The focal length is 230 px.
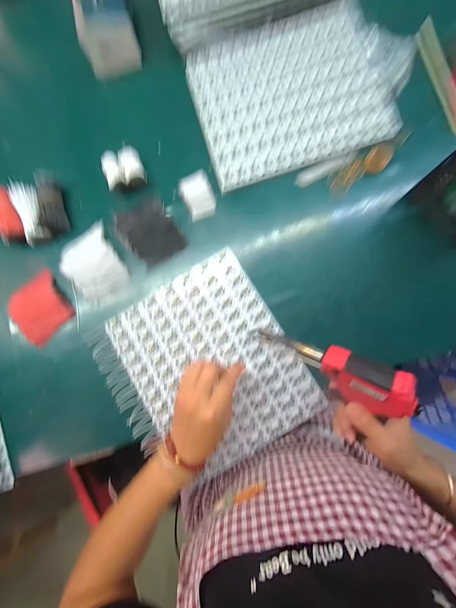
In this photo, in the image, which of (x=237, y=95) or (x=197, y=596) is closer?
(x=197, y=596)

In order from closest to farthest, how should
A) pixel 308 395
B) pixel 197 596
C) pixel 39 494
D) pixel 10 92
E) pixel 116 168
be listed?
pixel 197 596, pixel 308 395, pixel 116 168, pixel 10 92, pixel 39 494

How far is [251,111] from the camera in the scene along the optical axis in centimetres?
41.7

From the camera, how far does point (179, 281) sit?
0.39m

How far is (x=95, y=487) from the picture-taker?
0.60 meters

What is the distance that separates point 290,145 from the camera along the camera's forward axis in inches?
16.05

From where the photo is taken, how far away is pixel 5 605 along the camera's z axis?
2.964 ft

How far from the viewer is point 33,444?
0.37 m

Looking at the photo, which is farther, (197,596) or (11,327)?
(11,327)

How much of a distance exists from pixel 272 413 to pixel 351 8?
26.35 inches

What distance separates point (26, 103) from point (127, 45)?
231 millimetres

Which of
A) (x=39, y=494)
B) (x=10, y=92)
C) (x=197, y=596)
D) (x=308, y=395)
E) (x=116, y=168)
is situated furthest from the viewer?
(x=39, y=494)

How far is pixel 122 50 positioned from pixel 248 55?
21.3 cm

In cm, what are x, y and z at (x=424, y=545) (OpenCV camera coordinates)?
(15.3, 19.1, 18.0)

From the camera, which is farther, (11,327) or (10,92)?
(10,92)

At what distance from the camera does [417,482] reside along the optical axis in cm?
27.0

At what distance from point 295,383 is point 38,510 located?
143.8cm

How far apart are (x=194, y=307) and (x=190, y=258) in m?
0.08

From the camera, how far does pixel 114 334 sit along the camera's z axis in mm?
378

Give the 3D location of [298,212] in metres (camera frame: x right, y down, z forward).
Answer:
(0.115, -0.152, 0.411)

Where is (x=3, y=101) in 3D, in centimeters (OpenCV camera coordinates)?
(-43.4, -38.7, 45.1)

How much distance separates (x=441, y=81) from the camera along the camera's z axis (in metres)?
0.42

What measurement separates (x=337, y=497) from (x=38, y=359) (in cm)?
47.2
